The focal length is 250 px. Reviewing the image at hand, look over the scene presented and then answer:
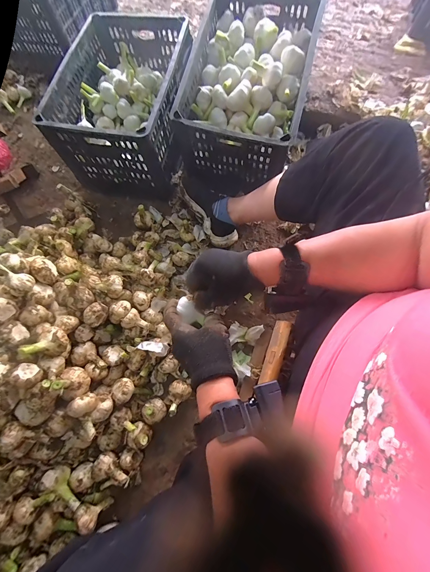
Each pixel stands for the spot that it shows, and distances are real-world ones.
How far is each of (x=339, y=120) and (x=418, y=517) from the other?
3.246 ft

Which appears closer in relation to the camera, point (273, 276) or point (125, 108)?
point (273, 276)

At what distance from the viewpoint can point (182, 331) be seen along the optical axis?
12.70 inches

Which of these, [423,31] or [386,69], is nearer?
[386,69]

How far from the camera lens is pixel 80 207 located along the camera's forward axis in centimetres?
71.2

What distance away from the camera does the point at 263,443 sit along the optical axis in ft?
0.79

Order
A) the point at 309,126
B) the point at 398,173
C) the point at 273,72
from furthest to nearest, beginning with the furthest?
the point at 309,126
the point at 273,72
the point at 398,173

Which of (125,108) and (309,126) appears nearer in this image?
(125,108)

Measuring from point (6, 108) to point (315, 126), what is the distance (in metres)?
1.11

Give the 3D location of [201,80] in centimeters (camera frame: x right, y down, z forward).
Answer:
(-3.6, -53.9, 64.2)

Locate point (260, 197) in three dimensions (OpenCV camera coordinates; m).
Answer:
(0.108, -0.212, 0.584)

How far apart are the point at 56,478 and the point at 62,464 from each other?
0.02 m

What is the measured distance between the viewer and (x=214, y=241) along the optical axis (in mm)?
674

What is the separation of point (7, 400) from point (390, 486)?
55.4 cm

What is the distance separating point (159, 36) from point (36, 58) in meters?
0.63

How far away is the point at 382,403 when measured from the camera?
15.8 cm

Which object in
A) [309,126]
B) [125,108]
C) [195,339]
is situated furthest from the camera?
[309,126]

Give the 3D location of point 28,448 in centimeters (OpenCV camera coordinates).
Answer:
(-34.8, 30.4, 46.0)

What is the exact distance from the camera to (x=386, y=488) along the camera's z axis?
13.3cm

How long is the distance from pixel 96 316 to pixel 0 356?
171mm

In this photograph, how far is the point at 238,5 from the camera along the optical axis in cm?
67.7

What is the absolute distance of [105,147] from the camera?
61.4cm

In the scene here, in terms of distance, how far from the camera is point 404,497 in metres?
0.12
